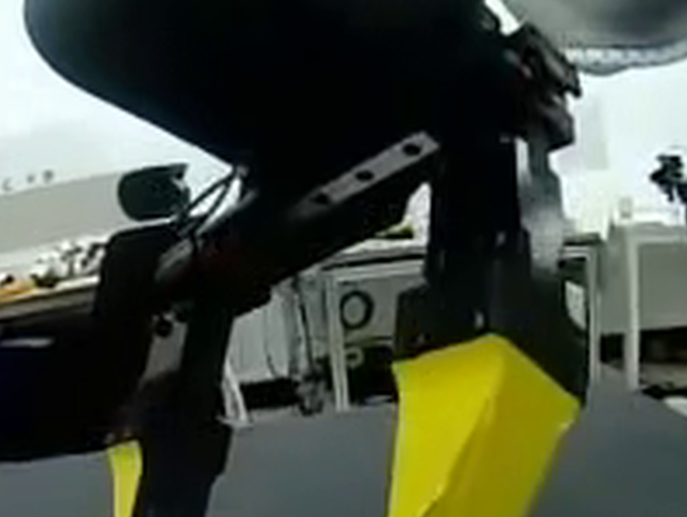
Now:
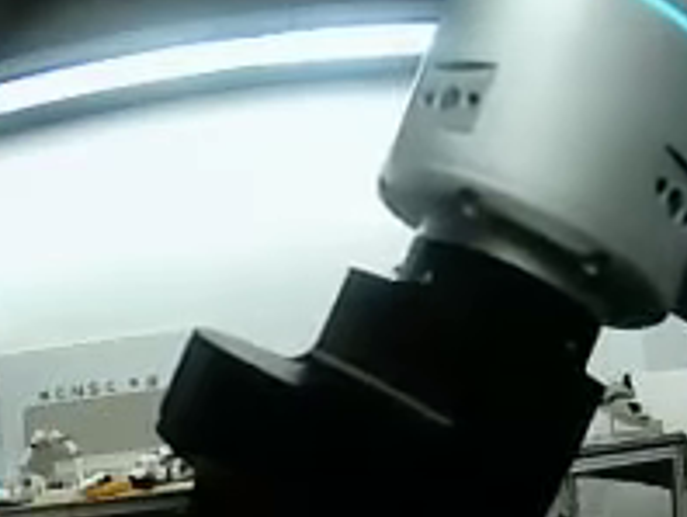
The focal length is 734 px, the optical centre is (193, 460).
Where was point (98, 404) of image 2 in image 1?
out of view
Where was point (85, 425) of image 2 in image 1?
out of view
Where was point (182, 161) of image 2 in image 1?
out of view
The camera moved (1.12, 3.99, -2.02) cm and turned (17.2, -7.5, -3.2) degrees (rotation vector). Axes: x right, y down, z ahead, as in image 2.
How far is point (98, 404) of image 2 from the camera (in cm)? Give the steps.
Same point in image 1: out of view, so can't triangulate
Depth by eye ≈ 317.0 cm
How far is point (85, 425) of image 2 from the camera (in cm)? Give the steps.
Same point in image 1: out of view, so can't triangulate
Depth by eye ≈ 316.9 cm
